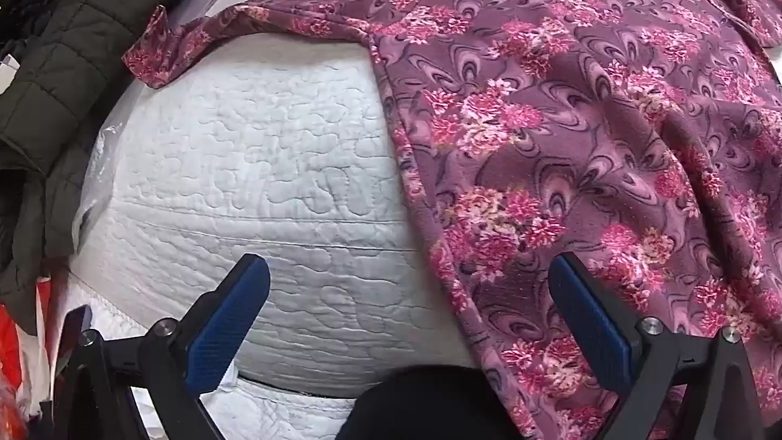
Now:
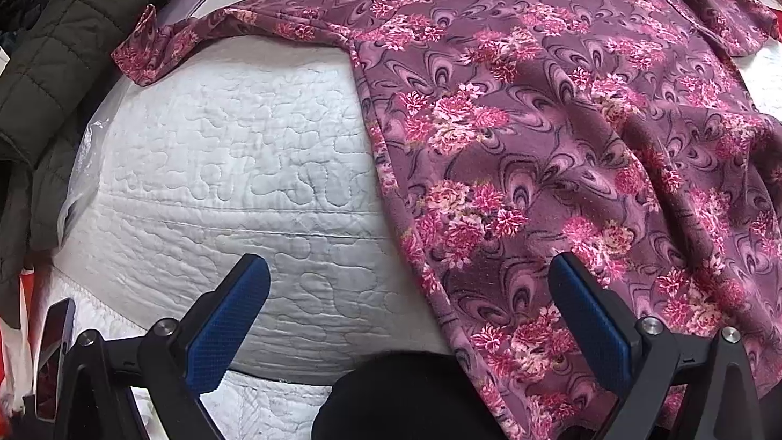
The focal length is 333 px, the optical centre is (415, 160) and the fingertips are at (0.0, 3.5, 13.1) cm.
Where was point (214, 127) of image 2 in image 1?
[228, 131]
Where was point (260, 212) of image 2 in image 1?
[277, 222]
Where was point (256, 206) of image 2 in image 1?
[273, 215]
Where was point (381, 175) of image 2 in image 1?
[406, 182]
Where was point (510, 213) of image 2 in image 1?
[546, 222]
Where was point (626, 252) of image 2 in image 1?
[665, 261]
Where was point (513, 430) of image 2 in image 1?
out of view
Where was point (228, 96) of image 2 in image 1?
[242, 98]
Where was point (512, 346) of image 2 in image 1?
[544, 362]
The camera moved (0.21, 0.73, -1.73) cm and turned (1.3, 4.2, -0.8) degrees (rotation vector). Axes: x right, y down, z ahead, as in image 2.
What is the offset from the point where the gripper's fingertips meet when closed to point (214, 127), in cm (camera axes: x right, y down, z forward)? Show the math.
Same point in image 1: (228, 131)
Lens distortion: too large to triangulate
Estimated depth ≈ 25.4 cm
Right of the camera ≈ -17.7 cm
Down from the camera ≈ -2.9 cm
From the fingertips = (right, down, depth) - fingertips = (-17.7, -2.9, 25.4) - (0.0, 3.5, 13.1) = (-17.7, -6.4, 12.3) cm
Would the fingertips close on that exact spot? no
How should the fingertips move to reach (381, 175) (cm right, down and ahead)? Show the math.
Same point in image 1: (406, 182)
Lens distortion: small
With the camera's turn undone = (406, 182) rotated by (-1.3, -4.2, 0.8) degrees = (381, 189)
Shift in y = 189 - 175 = 14 px
Pixels from centre = 189 - 160 = 29 px
Depth = (focal length * move down - pixels from centre * move ahead) / shift = (333 * 0.73 - 29 * (-1.73)) / 14 = (243.09 - (-50.17)) / 14 = 293.26 / 14 = 20.9 cm
Right of the camera = (x - centre x) * depth / focal length = (381 - 415) * 20.9 / 333 = -2.1 cm
Down from the camera = (y - centre y) * depth / focal length = (175 - 160) * 20.9 / 333 = 0.9 cm
From the fingertips = (right, down, depth) - fingertips = (-2.1, 0.9, 20.9) - (0.0, 3.5, 13.1) = (-2.1, -2.6, 7.8) cm
Would the fingertips close on that exact spot? no
